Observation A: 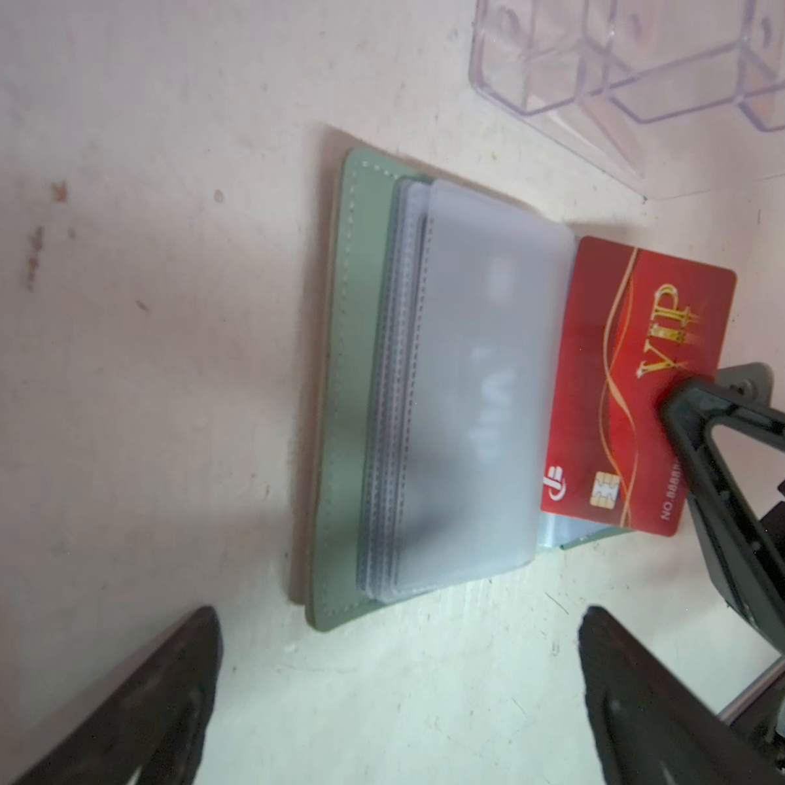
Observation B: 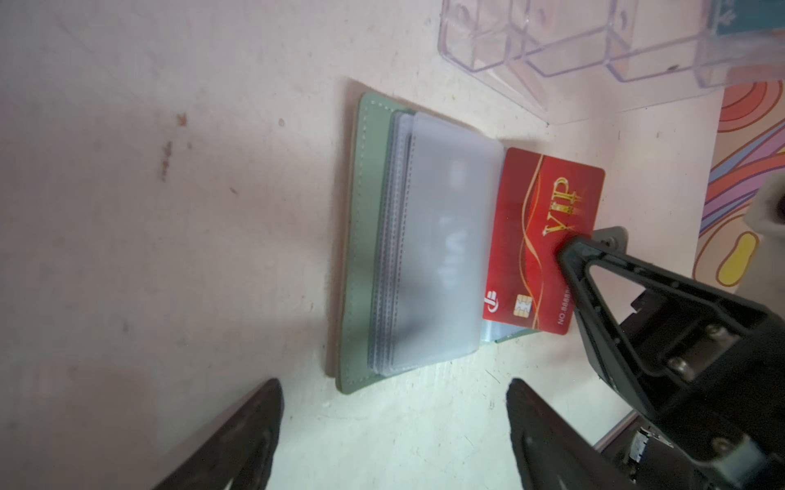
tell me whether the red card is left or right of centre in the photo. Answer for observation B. Right.
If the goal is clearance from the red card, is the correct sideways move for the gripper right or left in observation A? Left.
